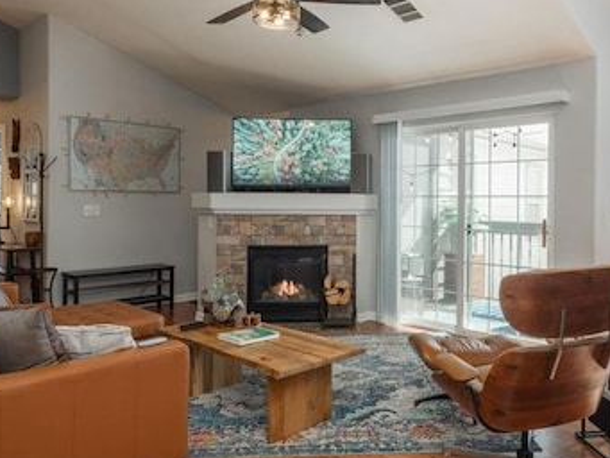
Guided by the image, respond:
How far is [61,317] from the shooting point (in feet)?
13.5

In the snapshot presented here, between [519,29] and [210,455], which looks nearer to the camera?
[210,455]

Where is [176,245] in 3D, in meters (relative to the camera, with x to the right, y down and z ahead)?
(-1.63, 0.20, 7.20)

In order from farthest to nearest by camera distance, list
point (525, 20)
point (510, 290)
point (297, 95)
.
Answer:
point (297, 95) > point (525, 20) > point (510, 290)

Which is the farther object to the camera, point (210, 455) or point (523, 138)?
point (523, 138)

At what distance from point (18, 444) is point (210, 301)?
1955mm

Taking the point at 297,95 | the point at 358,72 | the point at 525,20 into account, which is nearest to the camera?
the point at 525,20

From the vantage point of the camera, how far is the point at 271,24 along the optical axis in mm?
3119

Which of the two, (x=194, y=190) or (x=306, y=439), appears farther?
(x=194, y=190)

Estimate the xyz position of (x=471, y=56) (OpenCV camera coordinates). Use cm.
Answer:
(151, -157, 457)

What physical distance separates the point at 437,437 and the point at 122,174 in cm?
506

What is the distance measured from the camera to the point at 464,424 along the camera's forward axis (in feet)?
9.87

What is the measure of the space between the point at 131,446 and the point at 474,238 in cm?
357

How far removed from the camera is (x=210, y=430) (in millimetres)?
3131

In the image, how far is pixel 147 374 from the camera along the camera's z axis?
2.35 metres

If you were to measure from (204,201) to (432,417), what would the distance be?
3.49 m

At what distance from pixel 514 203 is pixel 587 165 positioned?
72 centimetres

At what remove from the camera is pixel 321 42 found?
4.96 meters

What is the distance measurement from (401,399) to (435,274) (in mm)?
2100

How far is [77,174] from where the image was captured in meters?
6.26

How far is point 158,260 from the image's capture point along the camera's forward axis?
7.04 metres

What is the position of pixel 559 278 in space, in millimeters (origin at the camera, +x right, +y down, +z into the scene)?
(983, 189, 1944)

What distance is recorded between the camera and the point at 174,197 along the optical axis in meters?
7.15
